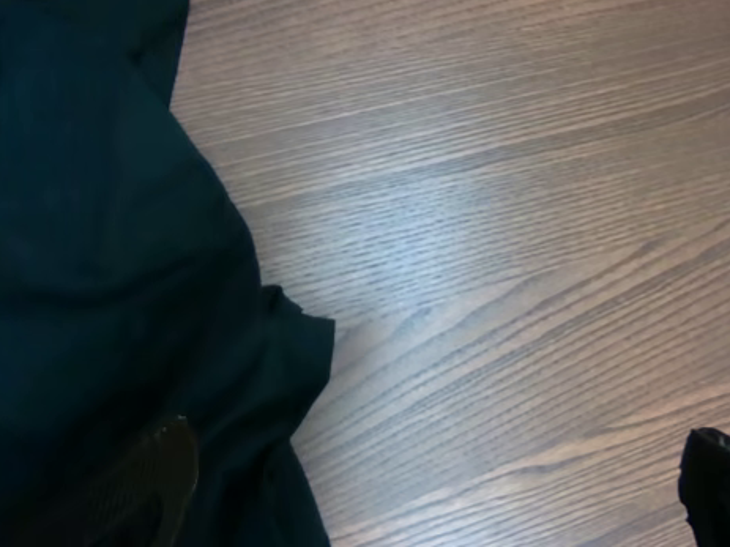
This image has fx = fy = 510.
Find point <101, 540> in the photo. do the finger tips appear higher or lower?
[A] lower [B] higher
[B] higher

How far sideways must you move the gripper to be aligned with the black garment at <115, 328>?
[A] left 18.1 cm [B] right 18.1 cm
[A] left 18.1 cm

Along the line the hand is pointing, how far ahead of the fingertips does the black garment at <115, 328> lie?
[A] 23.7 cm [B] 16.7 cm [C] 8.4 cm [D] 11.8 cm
[B] 16.7 cm

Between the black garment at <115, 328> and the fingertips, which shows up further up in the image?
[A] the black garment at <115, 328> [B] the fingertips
[A] the black garment at <115, 328>

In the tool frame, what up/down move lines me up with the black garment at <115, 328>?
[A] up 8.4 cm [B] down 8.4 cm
[B] down 8.4 cm

